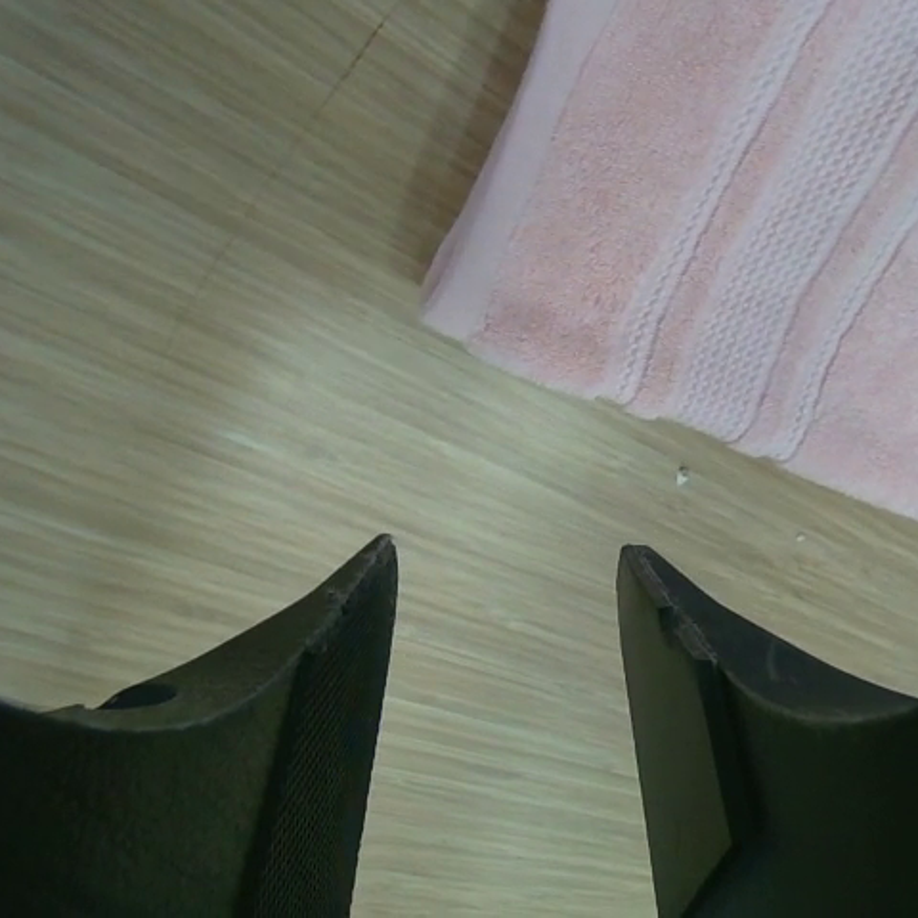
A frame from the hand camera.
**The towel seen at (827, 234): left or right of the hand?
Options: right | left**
right

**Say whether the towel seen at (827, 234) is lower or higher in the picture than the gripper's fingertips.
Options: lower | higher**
higher

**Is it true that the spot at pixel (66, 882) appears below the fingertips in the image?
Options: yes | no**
yes

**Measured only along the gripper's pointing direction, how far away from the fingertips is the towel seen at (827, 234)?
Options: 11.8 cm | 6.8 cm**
11.8 cm

